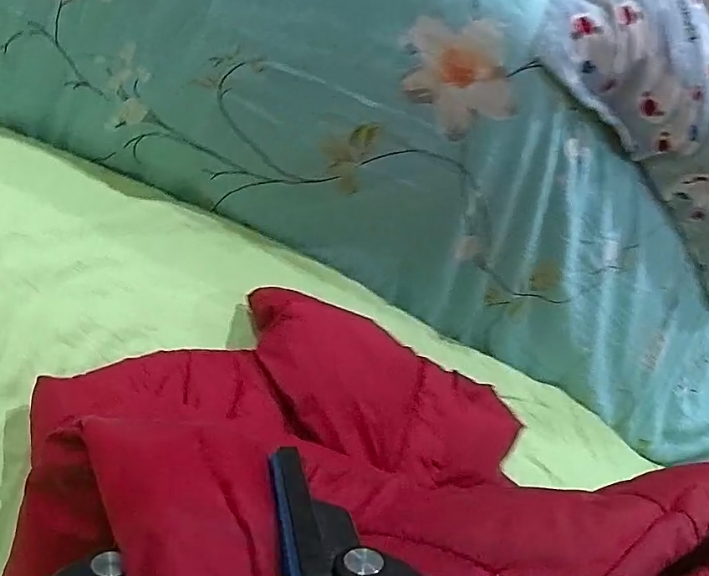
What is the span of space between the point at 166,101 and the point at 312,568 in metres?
0.362

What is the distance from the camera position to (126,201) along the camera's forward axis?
0.379 m

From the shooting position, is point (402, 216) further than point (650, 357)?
No

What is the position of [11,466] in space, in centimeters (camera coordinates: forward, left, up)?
(22.2, 18.3, -9.7)

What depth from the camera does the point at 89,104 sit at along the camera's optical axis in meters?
0.345

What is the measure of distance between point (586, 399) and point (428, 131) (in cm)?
46.1

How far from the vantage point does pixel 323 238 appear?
0.458m

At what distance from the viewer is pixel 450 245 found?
0.486 meters

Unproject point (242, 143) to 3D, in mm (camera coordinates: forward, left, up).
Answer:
(386, 84, 114)

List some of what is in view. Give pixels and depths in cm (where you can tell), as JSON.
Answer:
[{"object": "small pillow", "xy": [660, 61]}, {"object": "blue flowered quilt", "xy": [259, 36], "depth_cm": 33.6}, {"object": "red puffy jacket", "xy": [226, 537]}]

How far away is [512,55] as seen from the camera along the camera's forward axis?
14.84 inches

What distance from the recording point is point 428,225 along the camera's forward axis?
0.466 meters

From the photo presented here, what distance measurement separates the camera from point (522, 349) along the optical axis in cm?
58.8

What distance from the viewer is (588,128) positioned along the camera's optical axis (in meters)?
0.456

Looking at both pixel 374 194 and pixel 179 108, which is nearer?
pixel 179 108

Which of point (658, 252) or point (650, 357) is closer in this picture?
point (658, 252)

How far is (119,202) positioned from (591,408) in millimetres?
658
